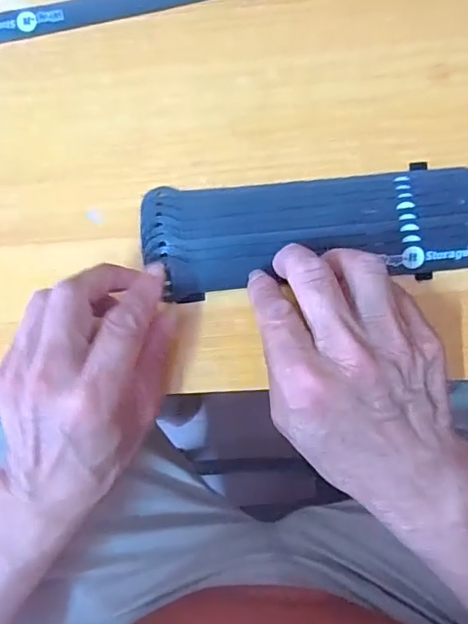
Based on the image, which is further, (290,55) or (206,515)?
(206,515)

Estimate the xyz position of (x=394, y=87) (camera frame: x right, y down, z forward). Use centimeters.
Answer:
(9.8, -13.8, 33.2)

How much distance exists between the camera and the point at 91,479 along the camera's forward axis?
274 mm

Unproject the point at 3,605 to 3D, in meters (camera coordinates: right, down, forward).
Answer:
(-0.125, 0.159, 0.275)

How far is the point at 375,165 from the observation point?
1.079 ft

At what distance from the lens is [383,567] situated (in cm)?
39.9

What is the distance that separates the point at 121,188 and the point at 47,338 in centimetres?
12.2

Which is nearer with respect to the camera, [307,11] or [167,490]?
[307,11]

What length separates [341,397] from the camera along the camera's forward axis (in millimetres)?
243

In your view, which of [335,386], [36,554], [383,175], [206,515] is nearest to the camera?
[335,386]

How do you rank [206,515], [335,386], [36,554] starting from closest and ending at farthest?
[335,386] → [36,554] → [206,515]

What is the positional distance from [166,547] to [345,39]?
371 millimetres

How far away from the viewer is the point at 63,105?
33.3 cm

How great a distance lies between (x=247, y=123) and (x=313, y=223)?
0.078 meters

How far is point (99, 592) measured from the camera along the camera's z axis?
0.354 metres

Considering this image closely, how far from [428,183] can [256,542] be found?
28.8 cm

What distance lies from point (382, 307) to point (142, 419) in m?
0.140

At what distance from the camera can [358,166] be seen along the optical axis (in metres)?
0.330

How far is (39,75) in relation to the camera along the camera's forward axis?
0.334 meters

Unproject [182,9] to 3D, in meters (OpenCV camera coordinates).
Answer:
(-0.034, -0.194, 0.338)

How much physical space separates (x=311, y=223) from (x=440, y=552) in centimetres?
19.1

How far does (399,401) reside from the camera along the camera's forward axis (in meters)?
0.252

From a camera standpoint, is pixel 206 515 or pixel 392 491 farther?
pixel 206 515
